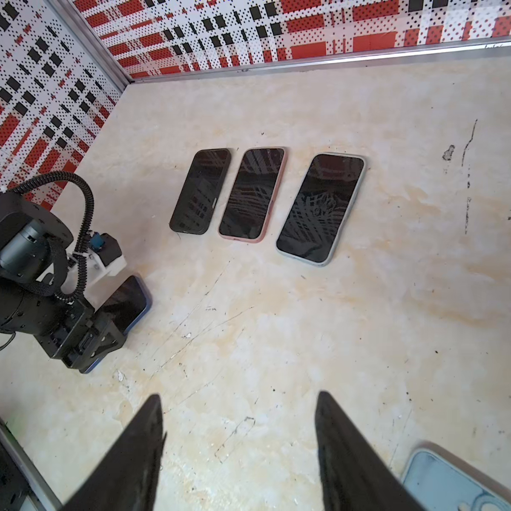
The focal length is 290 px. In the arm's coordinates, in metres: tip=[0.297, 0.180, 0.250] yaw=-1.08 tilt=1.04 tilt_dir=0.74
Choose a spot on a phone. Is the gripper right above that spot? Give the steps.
Phone: at (310, 233)
Where the gripper would land: (325, 420)
Gap right in the image ≈ 0.016 m (as if seen from straight overhead; perspective puts the point's pixel left of the landing spot)
Gap up in the image ≈ 0.195 m
Image right, in the arm's axes = (cos(yaw), sin(yaw)) = (cos(-1.08), sin(-1.08)) = (0.471, -0.882)
Image up, in the arm's axes = (-sin(yaw), cos(yaw)) = (0.882, 0.471)
Move = gap right * image right + gap up * image up = 0.016 * (0.471, -0.882) + 0.195 * (0.882, 0.471) = (0.180, 0.078) m
Goal = tip + move = (0.297, 0.180) + (0.180, 0.078) = (0.477, 0.258) m
Distance to move = sqrt(0.180^2 + 0.078^2) = 0.196 m
Lined up (within 0.02 m)? 0.196 >= 0.02, so no
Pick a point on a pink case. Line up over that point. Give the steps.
Pink case: at (225, 236)
Where the gripper would land: (325, 420)
Gap right in the image ≈ -0.105 m
Gap up in the image ≈ 0.223 m
Image right, in the arm's axes = (cos(yaw), sin(yaw)) = (cos(-1.08), sin(-1.08)) = (0.471, -0.882)
Image up, in the arm's axes = (-sin(yaw), cos(yaw)) = (0.882, 0.471)
Move = gap right * image right + gap up * image up = -0.105 * (0.471, -0.882) + 0.223 * (0.882, 0.471) = (0.147, 0.198) m
Goal = tip + move = (0.297, 0.180) + (0.147, 0.198) = (0.444, 0.378) m
Distance to move = sqrt(0.147^2 + 0.198^2) = 0.247 m
Already lined up (within 0.02 m)? 0.247 >= 0.02, so no
